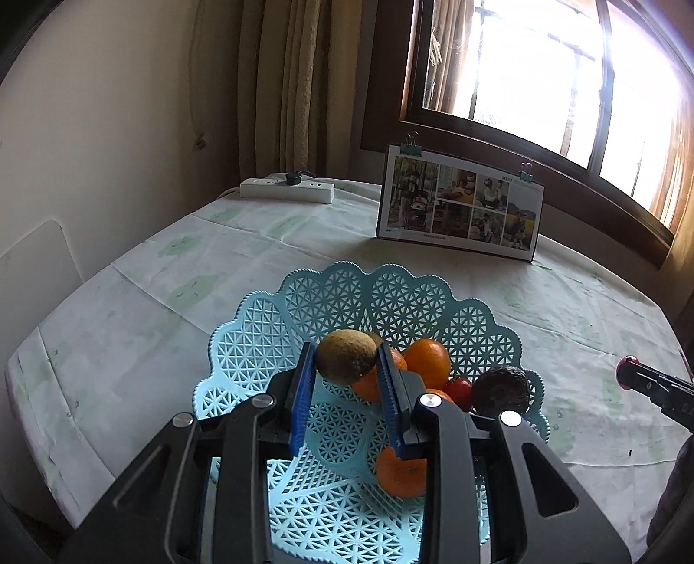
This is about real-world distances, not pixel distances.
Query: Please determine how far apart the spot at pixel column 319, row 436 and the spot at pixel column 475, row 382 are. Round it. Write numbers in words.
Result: Eleven centimetres.
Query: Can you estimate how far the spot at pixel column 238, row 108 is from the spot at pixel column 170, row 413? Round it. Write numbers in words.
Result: Eighty-four centimetres.
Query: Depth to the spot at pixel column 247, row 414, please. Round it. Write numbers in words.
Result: Seven centimetres.
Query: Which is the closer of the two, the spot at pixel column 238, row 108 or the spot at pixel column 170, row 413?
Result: The spot at pixel column 170, row 413.
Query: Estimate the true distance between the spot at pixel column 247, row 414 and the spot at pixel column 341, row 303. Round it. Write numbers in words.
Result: Sixteen centimetres.
